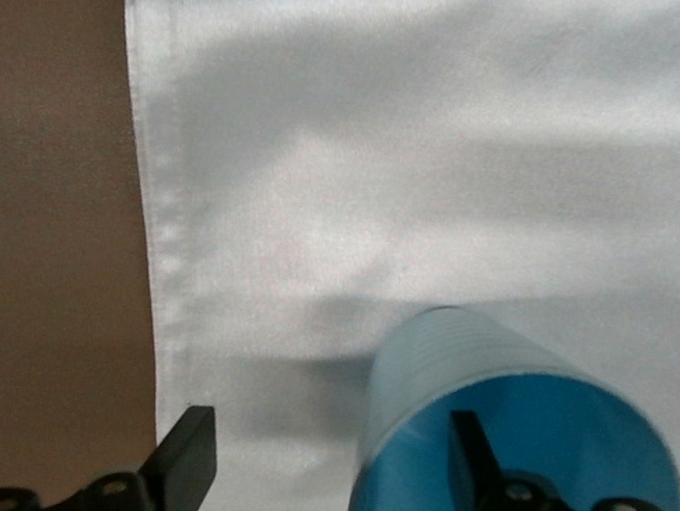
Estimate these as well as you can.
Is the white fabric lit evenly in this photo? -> No, it has bright patches and soft grey shadows across it.
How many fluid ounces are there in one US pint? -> There are 16 US fluid ounces in one US pint.
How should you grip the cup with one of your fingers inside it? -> Close your fingers gently on the cup's wall so that you hold it without bending or tipping it.
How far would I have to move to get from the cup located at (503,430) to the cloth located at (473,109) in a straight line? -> Estimated: 11.2 cm.
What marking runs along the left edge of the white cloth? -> A hemmed, stitched seam
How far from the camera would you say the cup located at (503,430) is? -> Maybe 19.1 cm.
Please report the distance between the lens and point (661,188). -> Roughly 18.8 cm from the viewpoint.
